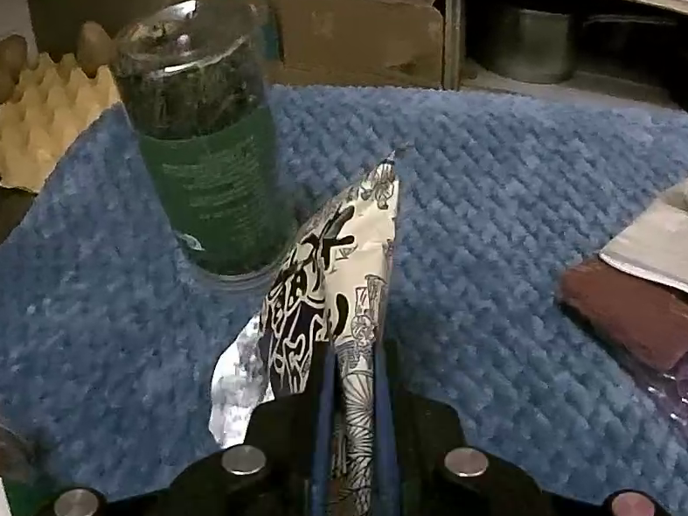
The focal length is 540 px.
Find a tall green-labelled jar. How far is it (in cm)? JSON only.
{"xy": [205, 140], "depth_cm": 18.4}
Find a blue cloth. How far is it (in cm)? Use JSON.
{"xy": [543, 412], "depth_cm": 19.3}
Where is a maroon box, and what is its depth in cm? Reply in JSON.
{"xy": [634, 317], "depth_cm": 19.9}
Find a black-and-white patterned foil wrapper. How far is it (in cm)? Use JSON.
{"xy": [332, 263], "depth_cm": 12.7}
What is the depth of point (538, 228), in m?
0.272
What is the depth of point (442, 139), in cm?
32.9
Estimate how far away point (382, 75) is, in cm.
61.4
